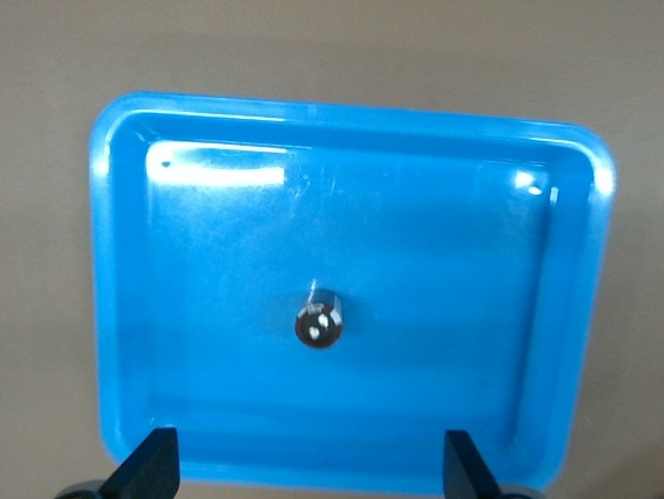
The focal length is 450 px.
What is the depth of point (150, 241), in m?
0.32
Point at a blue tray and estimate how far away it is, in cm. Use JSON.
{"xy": [453, 230], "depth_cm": 32.1}
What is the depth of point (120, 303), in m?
0.30
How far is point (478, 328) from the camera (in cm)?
33.6
